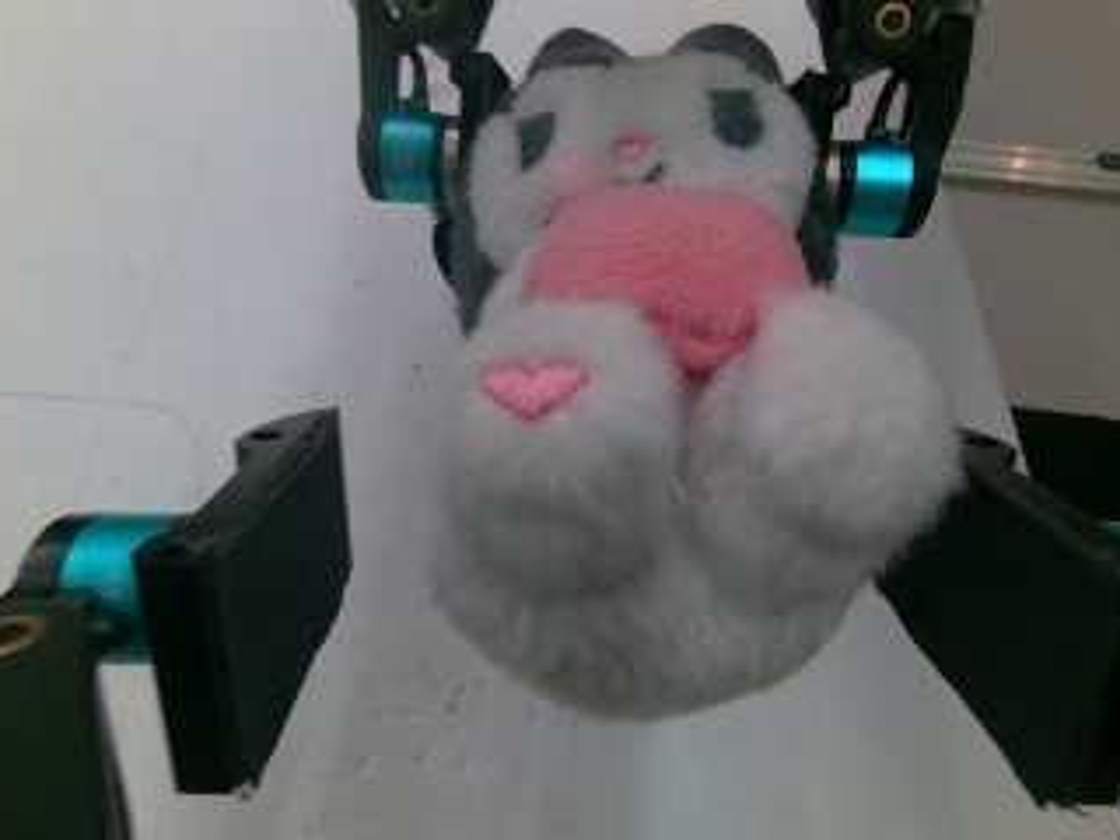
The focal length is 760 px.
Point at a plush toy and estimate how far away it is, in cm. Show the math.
Position in the image: (701, 442)
Opposite edges: (462, 358), (940, 388)
Size in pixels = sqrt((940 - 462)**2 + (388 - 358)**2) = 479 px
Actual size ~ 4.1 cm
Depth = focal length * actual size / size in pixels = 760 * 4.1 / 479 = 6.5 cm
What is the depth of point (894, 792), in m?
0.194
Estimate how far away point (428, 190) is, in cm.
13.1
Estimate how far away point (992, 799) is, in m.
0.193
